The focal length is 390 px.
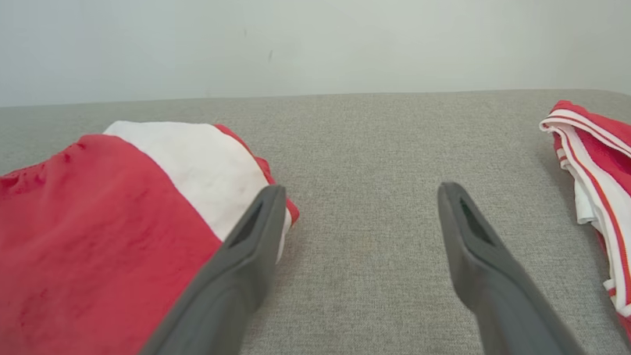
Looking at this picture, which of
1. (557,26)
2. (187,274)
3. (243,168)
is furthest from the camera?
(557,26)

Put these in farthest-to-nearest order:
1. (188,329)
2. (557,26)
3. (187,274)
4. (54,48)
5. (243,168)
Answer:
(54,48) > (557,26) > (243,168) > (187,274) > (188,329)

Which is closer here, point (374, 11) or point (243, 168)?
point (243, 168)

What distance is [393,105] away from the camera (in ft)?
1.35

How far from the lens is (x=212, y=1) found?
0.61 metres

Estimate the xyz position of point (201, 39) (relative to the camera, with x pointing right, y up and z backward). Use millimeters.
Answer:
(-179, 219, -642)

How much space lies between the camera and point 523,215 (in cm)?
23.9

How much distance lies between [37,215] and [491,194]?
10.46 inches

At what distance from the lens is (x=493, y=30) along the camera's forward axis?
559 mm

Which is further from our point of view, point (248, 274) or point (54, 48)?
point (54, 48)

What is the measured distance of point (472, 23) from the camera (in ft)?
1.83

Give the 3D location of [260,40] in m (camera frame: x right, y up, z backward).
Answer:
(-0.085, 0.217, -0.626)

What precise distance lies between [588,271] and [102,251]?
0.25 metres

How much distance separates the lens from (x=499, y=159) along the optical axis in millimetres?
294

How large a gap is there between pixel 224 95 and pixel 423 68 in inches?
13.39

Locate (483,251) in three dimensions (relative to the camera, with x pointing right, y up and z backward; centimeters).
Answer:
(3.6, -1.6, -7.8)

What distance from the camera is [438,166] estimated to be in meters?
0.29

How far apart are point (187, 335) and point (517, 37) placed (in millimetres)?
643

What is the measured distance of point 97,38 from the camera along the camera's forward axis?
2.185 ft

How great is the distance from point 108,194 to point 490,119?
0.32m

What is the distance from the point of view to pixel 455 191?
0.10 meters

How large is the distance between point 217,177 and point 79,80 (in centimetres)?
64.5

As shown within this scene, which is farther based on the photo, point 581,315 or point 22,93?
point 22,93
